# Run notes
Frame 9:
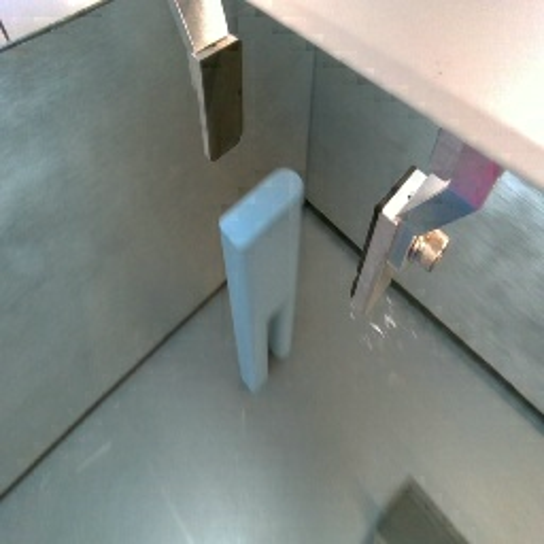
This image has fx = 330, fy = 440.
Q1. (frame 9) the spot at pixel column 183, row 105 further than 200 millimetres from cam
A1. Yes

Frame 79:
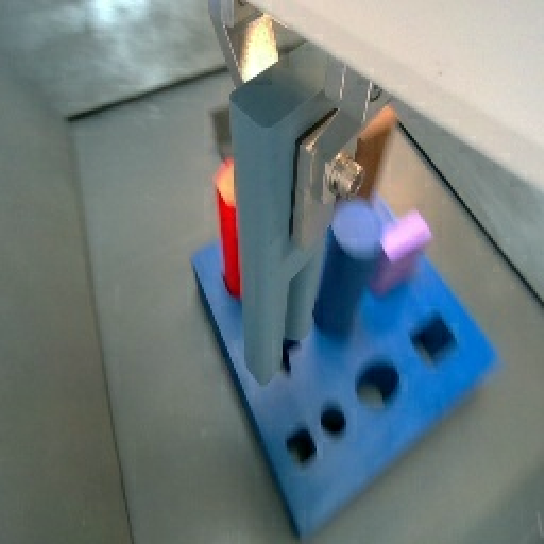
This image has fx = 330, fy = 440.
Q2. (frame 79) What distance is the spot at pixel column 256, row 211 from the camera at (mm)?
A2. ~141 millimetres

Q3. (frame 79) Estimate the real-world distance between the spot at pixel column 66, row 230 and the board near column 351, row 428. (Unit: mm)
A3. ~369 millimetres

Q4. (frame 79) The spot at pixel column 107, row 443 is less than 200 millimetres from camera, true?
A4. No

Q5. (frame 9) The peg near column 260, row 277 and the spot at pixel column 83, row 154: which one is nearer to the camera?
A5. The peg near column 260, row 277

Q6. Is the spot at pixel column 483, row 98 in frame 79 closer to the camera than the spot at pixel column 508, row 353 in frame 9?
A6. Yes

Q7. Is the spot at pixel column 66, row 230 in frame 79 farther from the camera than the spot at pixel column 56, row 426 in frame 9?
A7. Yes

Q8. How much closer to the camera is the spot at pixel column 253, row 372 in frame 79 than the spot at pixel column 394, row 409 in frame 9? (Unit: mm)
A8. 66 millimetres

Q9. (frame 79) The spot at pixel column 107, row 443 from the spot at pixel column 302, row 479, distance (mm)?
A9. ~186 millimetres

